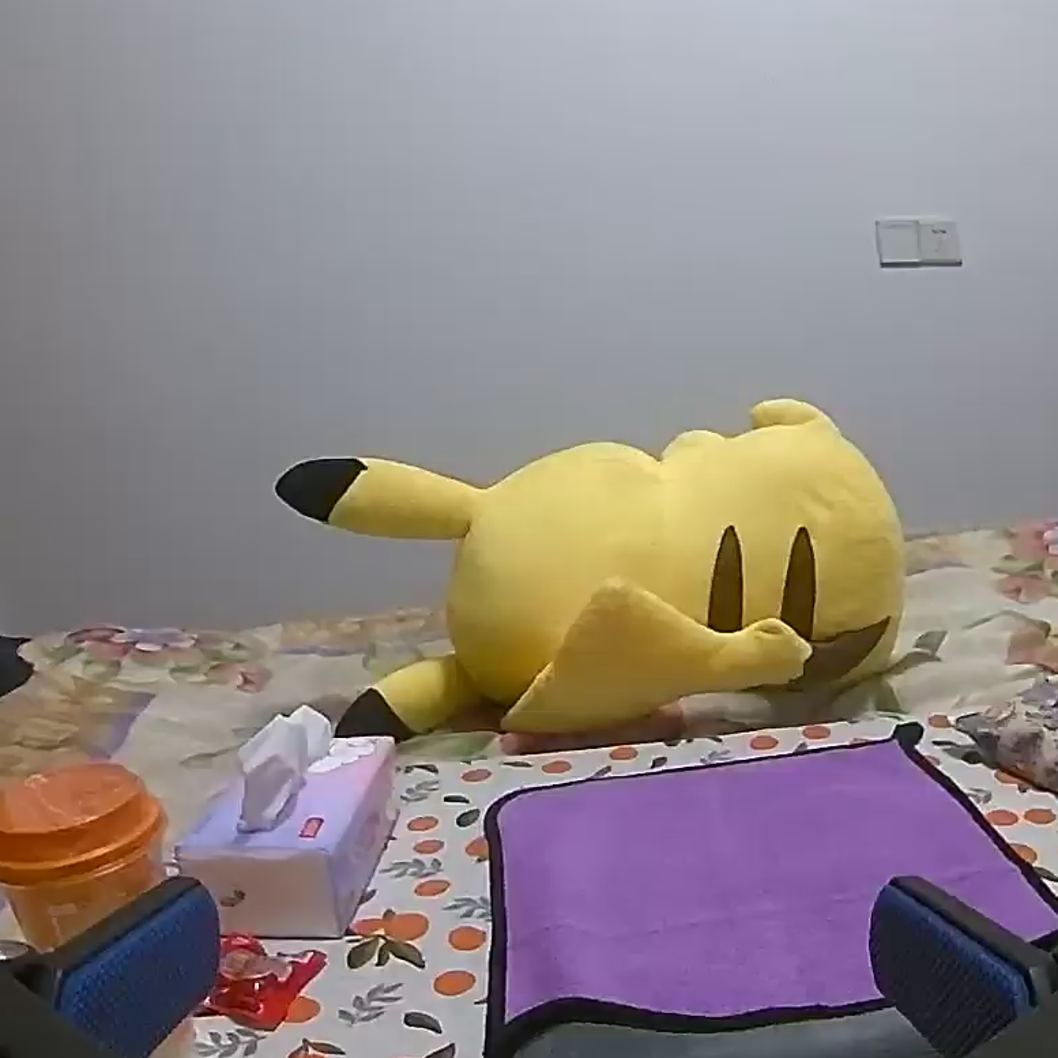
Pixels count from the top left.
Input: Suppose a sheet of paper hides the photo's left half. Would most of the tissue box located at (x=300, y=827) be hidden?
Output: yes
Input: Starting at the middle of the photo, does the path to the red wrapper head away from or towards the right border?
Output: away from
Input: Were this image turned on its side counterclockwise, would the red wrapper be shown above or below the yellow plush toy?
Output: below
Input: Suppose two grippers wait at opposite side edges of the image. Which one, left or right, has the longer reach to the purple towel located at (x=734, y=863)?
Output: left
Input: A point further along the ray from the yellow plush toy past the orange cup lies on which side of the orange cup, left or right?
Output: left
